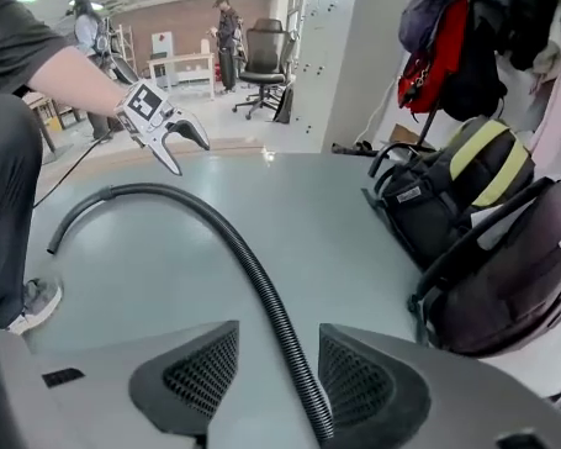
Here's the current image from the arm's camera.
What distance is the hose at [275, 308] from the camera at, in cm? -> 33.8 cm from the camera.
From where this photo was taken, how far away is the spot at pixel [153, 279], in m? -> 0.358 m from the camera.
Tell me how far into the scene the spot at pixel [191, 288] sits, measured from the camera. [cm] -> I'd estimate 36.1 cm.
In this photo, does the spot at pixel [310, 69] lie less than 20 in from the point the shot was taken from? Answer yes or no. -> No
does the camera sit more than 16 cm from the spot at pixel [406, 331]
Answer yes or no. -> Yes
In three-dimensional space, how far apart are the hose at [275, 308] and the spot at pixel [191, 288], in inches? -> It's about 7.3 in.
